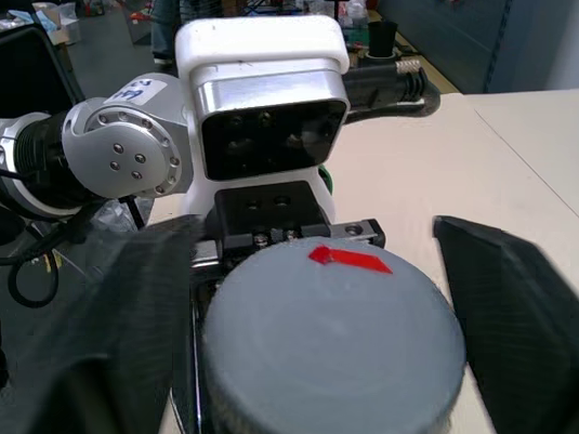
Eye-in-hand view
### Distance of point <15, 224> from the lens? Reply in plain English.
From where the picture was taken, point <15, 224> is about 264 mm away.

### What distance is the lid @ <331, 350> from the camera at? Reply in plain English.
In camera coordinates, the lid @ <331, 350> has a depth of 70 mm.

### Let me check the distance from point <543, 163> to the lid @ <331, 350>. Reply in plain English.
The straight-line distance between point <543, 163> and the lid @ <331, 350> is 492 mm.

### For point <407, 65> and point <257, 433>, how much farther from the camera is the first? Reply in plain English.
Along the optical axis, point <407, 65> is offset behind point <257, 433> by 84 mm.

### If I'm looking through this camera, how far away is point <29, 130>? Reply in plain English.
Looking through the camera, point <29, 130> is about 246 mm away.

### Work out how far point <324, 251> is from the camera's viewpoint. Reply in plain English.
The z-distance from the camera to point <324, 251> is 87 mm.

